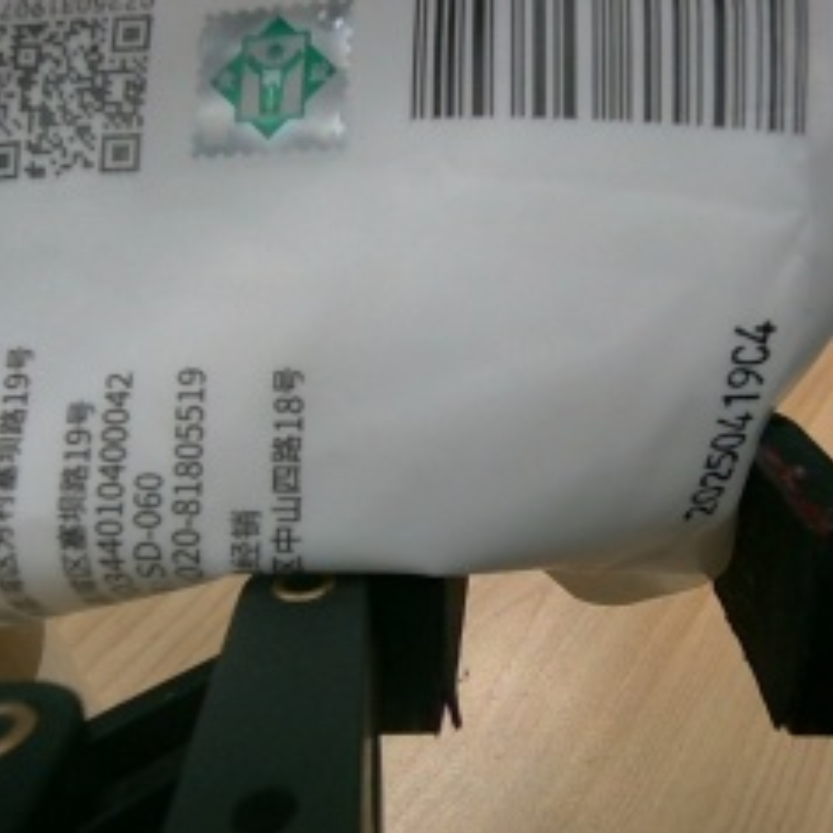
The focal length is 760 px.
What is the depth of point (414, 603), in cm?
6.8
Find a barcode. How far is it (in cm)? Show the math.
Location: (666, 61)
Edge pixels: (414, 66), (806, 66)
Size in the image = 806 − 414 = 392 px
Actual size ≈ 3.4 cm
Distance = focal length × actual size ÷ size in the image = 760 × 3.4 ÷ 392 = 6.6 cm
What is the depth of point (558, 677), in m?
0.200
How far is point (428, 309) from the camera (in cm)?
6.2
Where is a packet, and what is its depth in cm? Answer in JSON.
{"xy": [281, 288], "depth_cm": 6.1}
